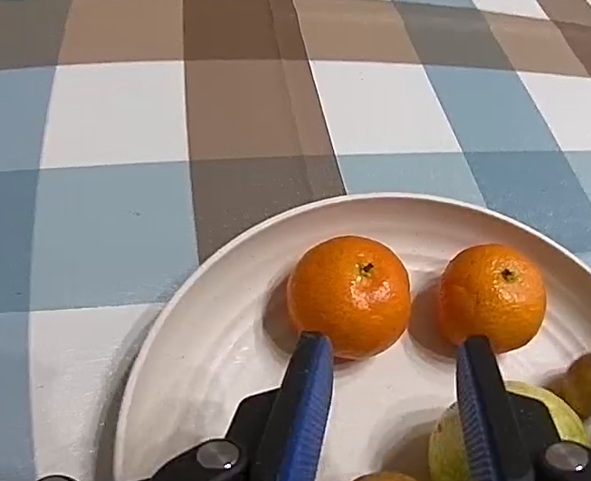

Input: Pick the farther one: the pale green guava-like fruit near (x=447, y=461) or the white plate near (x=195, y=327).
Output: The white plate is farther.
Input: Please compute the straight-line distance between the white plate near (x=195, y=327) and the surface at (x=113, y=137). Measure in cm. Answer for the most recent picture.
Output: I'd say 10.5 cm.
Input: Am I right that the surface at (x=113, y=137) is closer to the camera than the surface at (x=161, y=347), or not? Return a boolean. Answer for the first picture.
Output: false
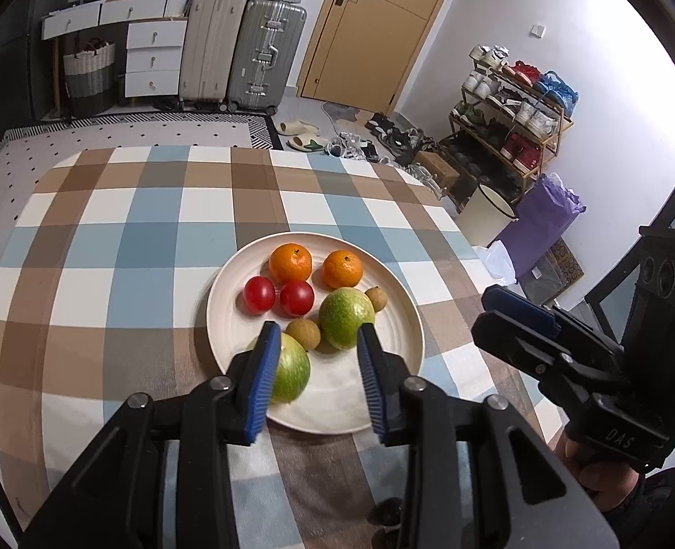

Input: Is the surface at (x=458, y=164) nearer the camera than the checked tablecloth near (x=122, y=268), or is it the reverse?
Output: That's the checked tablecloth near (x=122, y=268).
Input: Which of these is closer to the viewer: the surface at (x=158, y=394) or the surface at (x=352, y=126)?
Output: Looks like the surface at (x=158, y=394).
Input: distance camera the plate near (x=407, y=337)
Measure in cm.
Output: The plate near (x=407, y=337) sits about 27.1 cm away.
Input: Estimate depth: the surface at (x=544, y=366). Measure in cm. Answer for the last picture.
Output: 9.8 cm.
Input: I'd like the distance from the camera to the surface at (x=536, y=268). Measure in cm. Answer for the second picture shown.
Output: Looks like 124.8 cm.
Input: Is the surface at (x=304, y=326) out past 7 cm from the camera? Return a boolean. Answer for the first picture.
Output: true
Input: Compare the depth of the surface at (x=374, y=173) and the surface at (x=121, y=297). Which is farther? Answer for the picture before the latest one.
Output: The surface at (x=374, y=173), it's more distant.
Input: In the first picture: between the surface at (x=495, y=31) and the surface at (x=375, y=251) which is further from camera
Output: That's the surface at (x=495, y=31).
